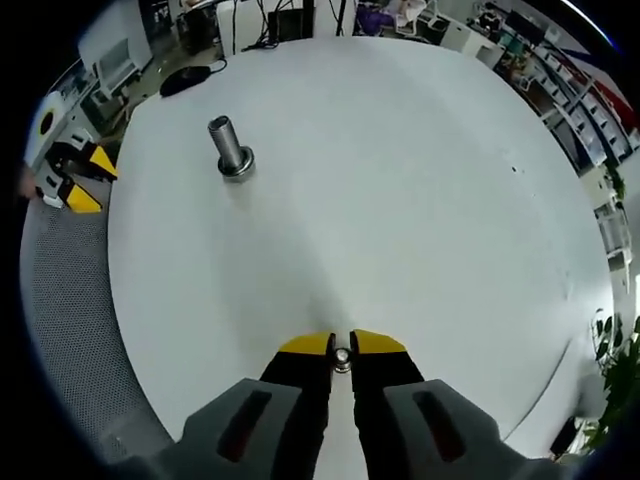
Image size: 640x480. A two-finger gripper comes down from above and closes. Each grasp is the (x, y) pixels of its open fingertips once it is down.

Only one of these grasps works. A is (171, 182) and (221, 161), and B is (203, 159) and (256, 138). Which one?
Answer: B

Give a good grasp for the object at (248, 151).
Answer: [[202, 161], [257, 136]]

